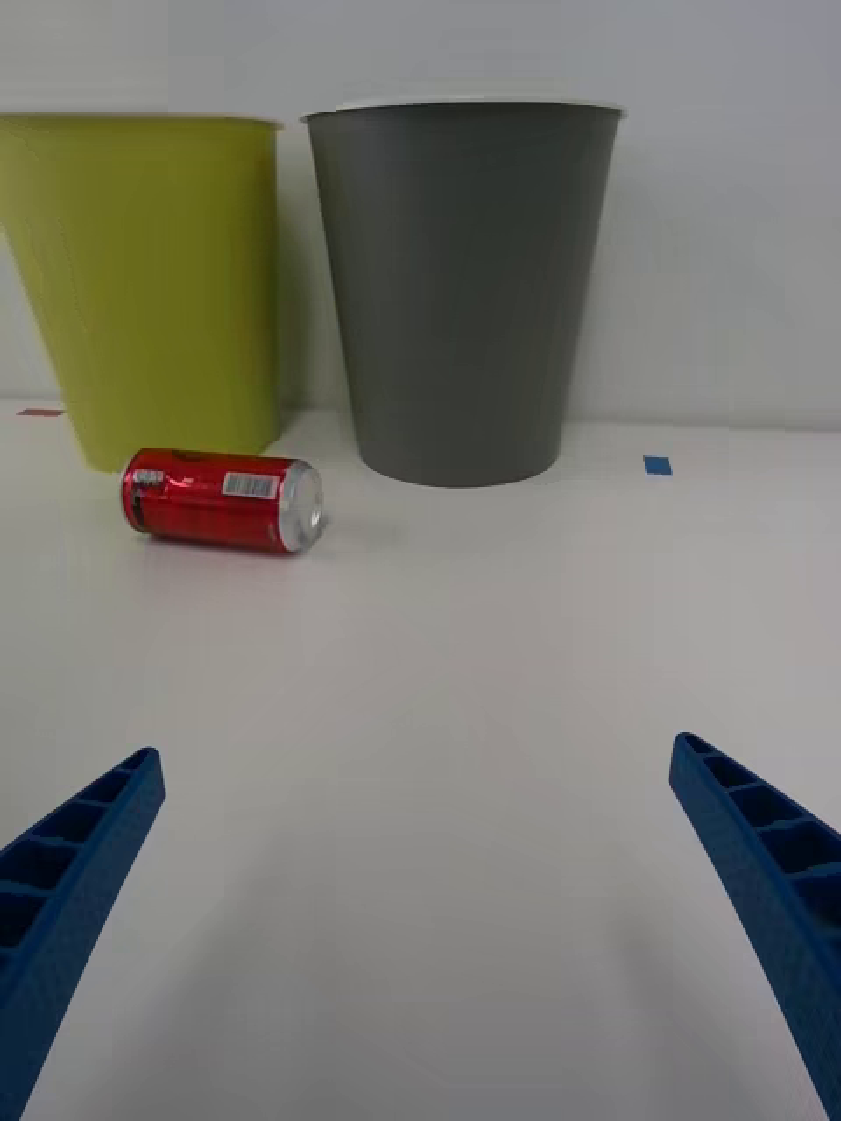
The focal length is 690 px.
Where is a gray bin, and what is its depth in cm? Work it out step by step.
Location: (459, 270)
Endpoints: (464, 102), (464, 486)
Size in pixels = 486 − 102 = 384 px
Physical size ≈ 22.5 cm
Depth = focal length × physical size ÷ size in pixels = 690 × 22.5 ÷ 384 = 40.4 cm
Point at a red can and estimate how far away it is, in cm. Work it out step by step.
Location: (267, 503)
Endpoints: (122, 492), (321, 508)
Size in pixels = √((321 − 122)² + (508 − 492)²) = 200 px
Physical size ≈ 11.2 cm
Depth = focal length × physical size ÷ size in pixels = 690 × 11.2 ÷ 200 = 38.6 cm
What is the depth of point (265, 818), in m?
0.23
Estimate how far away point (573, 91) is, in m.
0.49
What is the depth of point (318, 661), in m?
0.31
